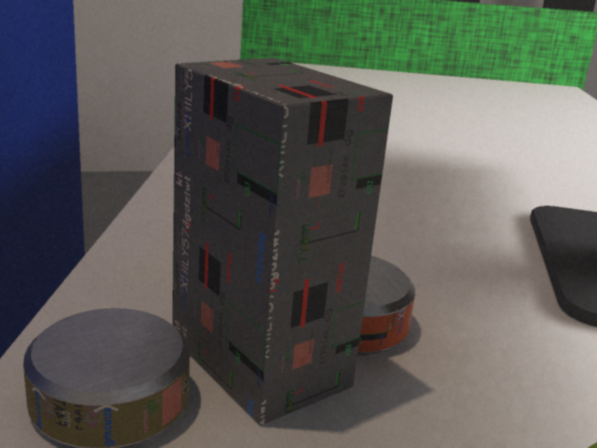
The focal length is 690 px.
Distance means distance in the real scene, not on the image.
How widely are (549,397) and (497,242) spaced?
0.224m

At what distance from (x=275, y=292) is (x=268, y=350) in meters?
0.033

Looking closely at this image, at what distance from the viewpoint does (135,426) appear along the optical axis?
330 millimetres

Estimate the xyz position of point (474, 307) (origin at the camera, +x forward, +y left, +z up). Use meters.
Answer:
(0.501, -0.127, -0.060)

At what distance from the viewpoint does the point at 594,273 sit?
1.796ft

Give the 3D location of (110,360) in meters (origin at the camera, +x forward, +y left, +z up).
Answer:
(0.344, 0.095, -0.069)

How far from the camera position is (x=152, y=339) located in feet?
1.196

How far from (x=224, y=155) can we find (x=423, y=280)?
0.247 metres

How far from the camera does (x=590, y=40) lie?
1.300 meters

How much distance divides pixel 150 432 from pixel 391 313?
16.2 centimetres

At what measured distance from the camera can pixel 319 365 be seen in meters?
0.373

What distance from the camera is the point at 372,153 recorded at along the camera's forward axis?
0.338 meters

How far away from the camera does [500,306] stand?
506 millimetres

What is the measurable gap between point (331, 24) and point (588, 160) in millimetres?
613

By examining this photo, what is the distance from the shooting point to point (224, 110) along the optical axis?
13.07 inches

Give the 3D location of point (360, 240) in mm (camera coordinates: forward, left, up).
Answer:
(356, -32, -8)

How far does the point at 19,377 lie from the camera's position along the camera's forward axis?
0.380 m
